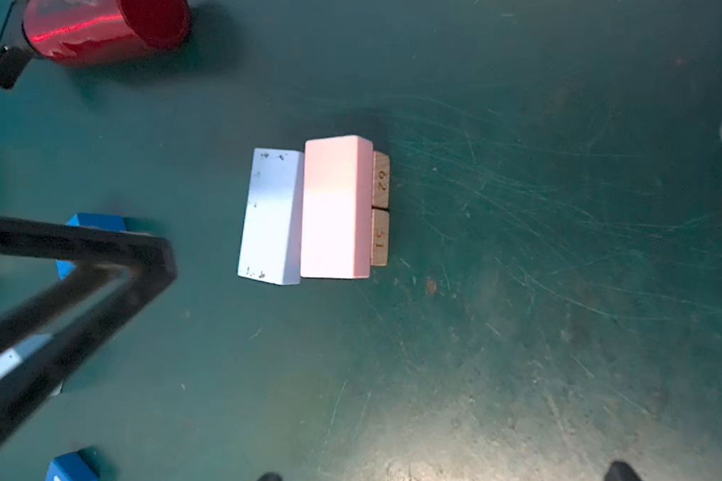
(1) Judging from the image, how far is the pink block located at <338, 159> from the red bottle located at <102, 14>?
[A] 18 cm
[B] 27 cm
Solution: [A] 18 cm
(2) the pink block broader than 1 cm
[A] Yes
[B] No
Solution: [A] Yes
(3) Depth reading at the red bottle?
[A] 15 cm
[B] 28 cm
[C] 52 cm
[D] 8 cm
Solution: [B] 28 cm
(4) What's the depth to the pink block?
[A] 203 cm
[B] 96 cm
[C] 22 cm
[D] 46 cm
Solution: [C] 22 cm
